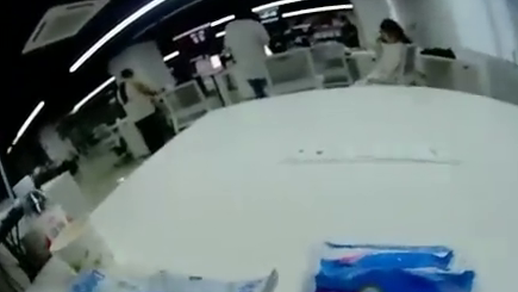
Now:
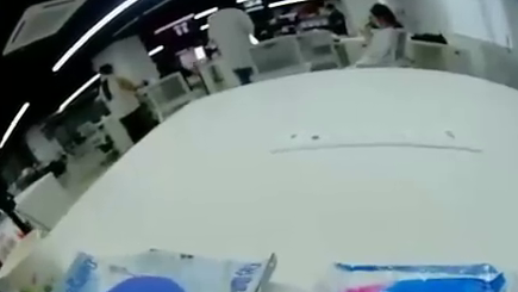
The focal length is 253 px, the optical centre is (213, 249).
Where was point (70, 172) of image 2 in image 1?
[83, 172]
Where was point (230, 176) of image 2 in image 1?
[248, 182]
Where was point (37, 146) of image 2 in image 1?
[50, 145]
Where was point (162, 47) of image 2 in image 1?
[177, 52]
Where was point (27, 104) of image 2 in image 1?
[43, 103]
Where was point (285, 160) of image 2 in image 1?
[292, 170]
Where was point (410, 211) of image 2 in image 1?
[385, 209]
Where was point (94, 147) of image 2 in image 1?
[108, 149]
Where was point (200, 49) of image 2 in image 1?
[216, 57]
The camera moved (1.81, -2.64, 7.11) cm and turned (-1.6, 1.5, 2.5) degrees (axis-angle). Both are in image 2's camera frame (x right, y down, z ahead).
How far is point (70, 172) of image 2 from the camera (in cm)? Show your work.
Match in image 1: (83, 172)
Lens distortion: too large to triangulate
Depth by eye ~ 371.6 cm
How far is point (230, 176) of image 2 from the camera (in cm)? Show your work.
Match in image 1: (248, 182)
Lens distortion: small
With the camera's turn undone = (248, 182) rotated by (1.6, -1.5, -2.5) degrees = (238, 173)
Disparity in x = 238 - 230 = 8 px, too small to triangulate
Depth by eye ~ 30.2 cm
